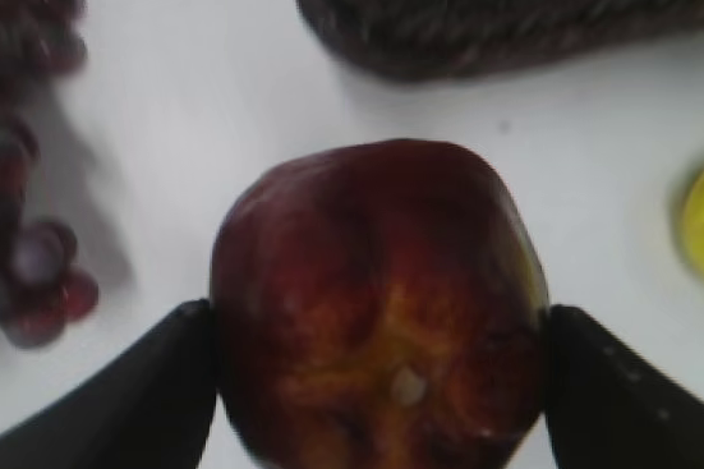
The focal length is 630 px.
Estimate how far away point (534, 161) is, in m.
0.337
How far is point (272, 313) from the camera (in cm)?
9.9
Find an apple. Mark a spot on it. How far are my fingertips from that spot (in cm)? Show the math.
Where the fingertips would meet: at (377, 346), depth ~ 12.0 cm
Apple: at (378, 288), depth ~ 9.8 cm
Ahead = object depth - fingertip depth = 9.8 - 12.0 = -2.2 cm
Right of the fingertips ~ 0.0 cm
Down from the fingertips ~ -1.5 cm
Straight-line distance = sqrt(ahead**2 + right**2 + down**2) = sqrt((-2.2)**2 + 0.0**2 + (-1.5)**2) = 2.7 cm
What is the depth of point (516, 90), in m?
0.337
